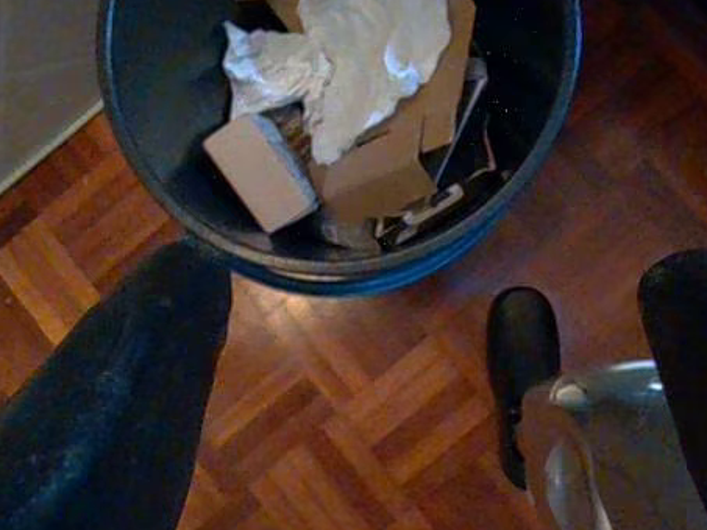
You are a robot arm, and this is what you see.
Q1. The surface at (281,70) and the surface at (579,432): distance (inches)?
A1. 12.5 in

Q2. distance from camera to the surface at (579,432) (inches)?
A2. 11.2 in

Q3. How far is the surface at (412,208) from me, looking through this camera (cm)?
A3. 39.1 cm

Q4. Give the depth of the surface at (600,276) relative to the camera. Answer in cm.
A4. 58.0 cm

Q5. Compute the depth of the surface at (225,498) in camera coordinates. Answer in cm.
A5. 63.1 cm

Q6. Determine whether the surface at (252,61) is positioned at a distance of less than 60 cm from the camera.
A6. Yes

